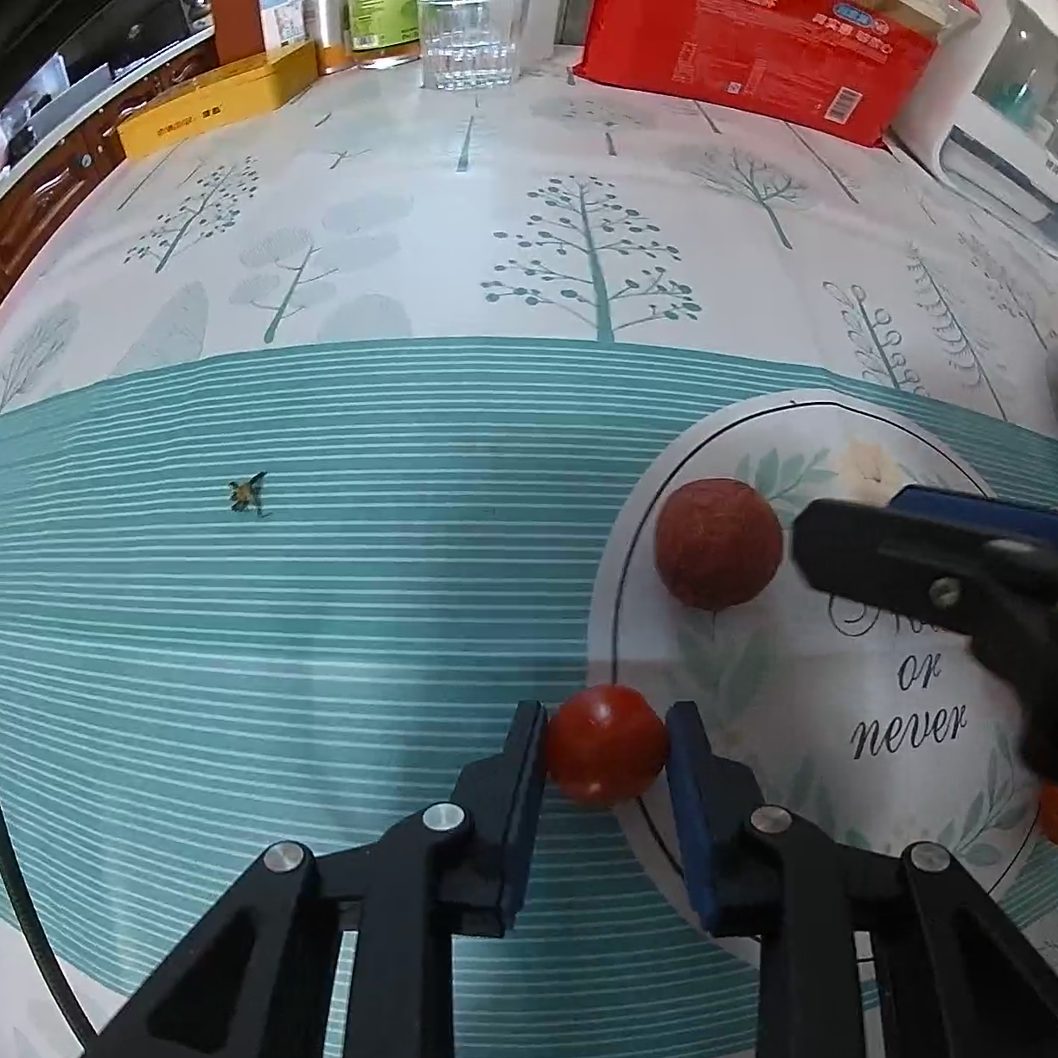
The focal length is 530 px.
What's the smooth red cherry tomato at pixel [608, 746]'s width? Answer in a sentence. I'd put it at 2.7 centimetres.
